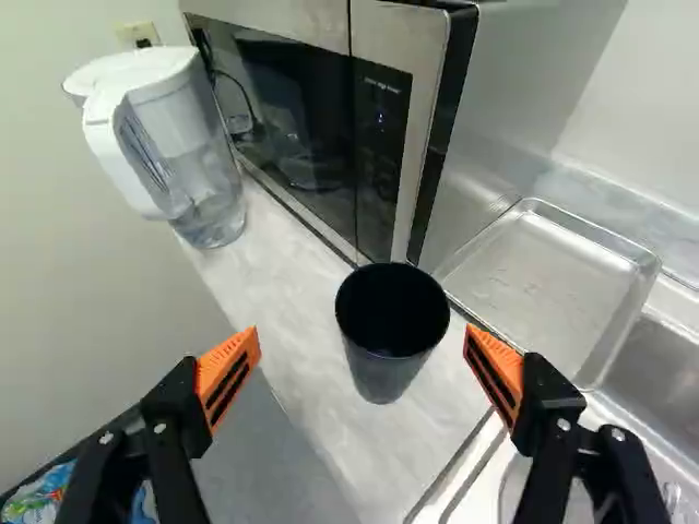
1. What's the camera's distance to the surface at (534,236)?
About 0.483 meters
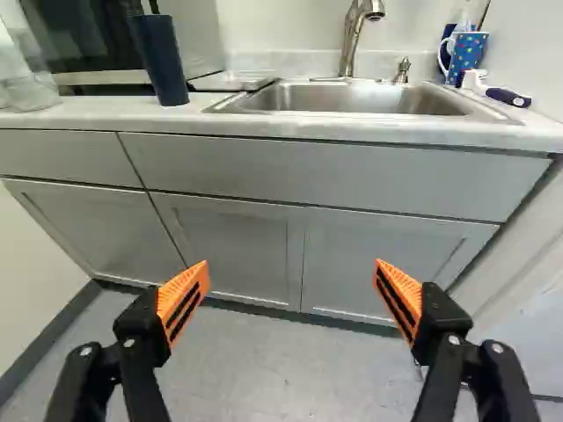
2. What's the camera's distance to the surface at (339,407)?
About 0.695 meters
